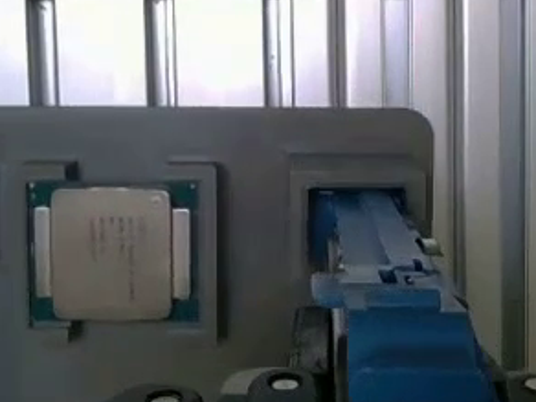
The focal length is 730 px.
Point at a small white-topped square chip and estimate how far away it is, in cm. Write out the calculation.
Position in the image: (109, 232)
Opposite edges: (111, 188), (111, 320)
Span in the image = 320 − 188 = 132 px
Physical span ≈ 4.2 cm
Depth = focal length × physical span / span in the image = 730 × 4.2 / 132 = 23.2 cm
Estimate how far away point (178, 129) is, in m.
0.242
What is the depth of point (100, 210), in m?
0.229
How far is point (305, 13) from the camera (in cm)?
24.8
